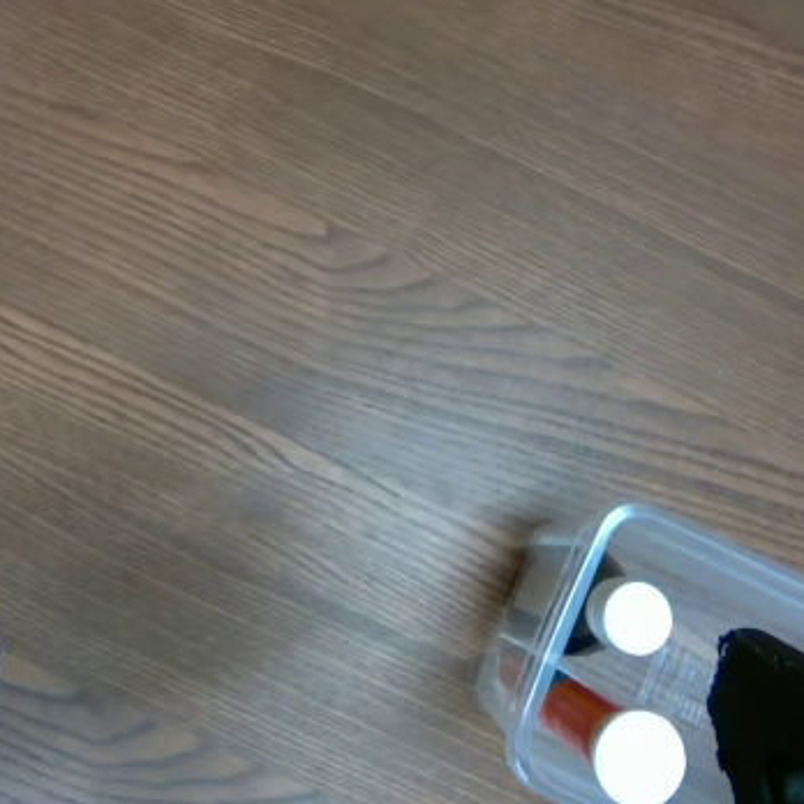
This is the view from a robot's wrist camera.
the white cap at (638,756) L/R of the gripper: right
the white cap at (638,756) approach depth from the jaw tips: 11.8 centimetres
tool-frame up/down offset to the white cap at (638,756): down: 17.1 centimetres
